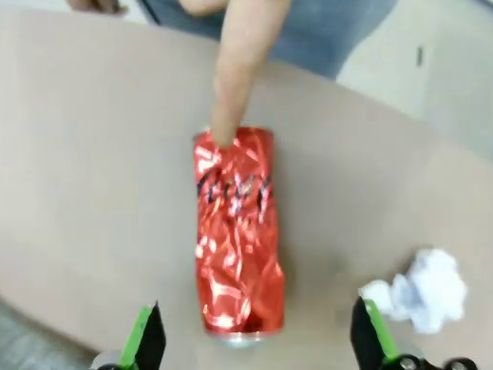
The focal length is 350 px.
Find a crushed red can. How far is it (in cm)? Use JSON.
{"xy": [239, 273], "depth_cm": 19.5}
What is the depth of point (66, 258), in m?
0.257
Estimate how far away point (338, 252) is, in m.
0.233
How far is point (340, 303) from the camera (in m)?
0.232
